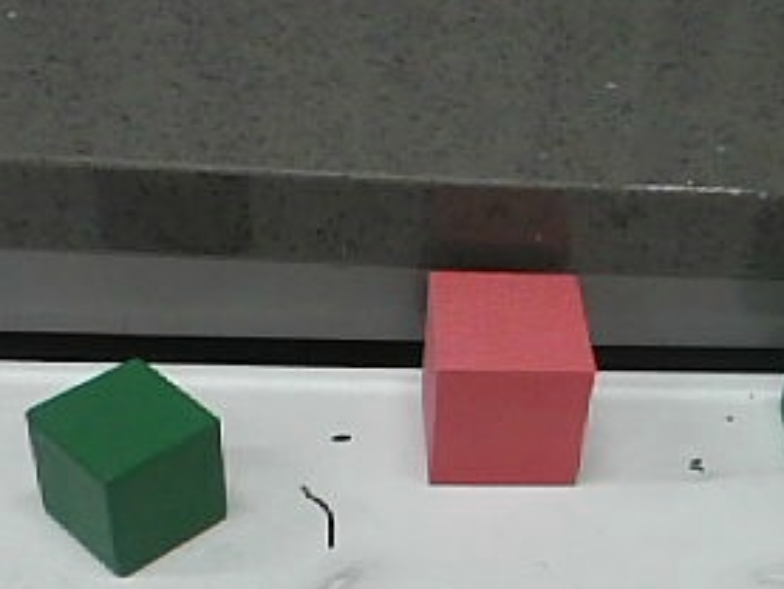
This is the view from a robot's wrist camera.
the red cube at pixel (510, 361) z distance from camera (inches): 20.1
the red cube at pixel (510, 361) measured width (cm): 6.3
